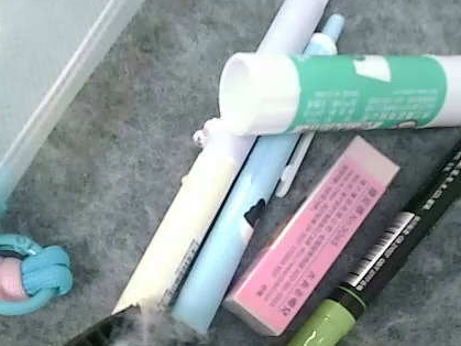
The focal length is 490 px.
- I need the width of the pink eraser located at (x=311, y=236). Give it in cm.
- About 1.6 cm
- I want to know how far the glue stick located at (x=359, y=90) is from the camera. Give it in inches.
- About 5.1 in
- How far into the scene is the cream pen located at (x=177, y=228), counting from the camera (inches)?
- About 5.3 in
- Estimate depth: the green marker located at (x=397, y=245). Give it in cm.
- About 14.3 cm
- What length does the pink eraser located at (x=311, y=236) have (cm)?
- About 6.0 cm
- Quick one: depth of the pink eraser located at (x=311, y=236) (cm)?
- About 13.5 cm
